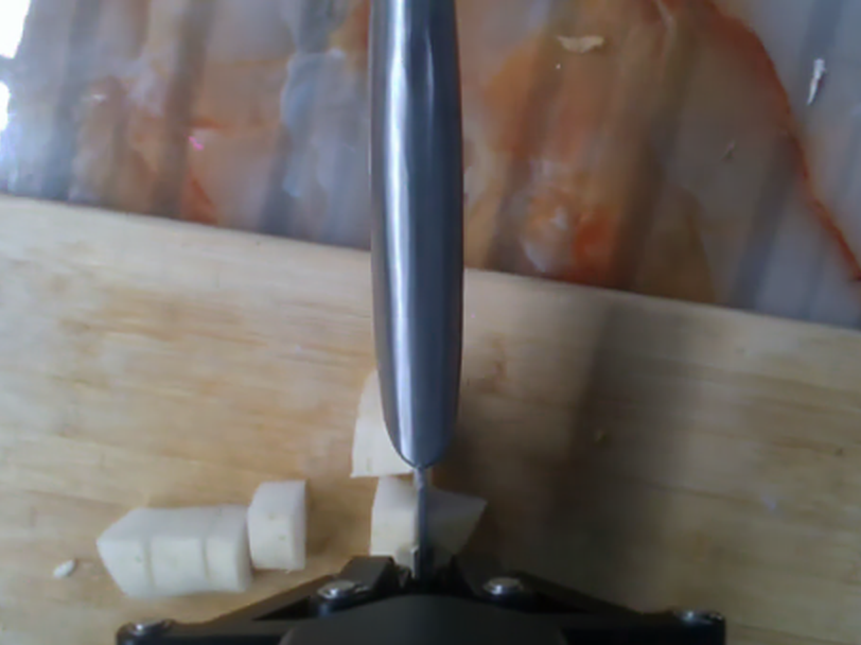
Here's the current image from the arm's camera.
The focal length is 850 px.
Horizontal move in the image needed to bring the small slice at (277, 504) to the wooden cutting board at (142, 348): left.
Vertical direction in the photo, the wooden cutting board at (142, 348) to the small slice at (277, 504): down.
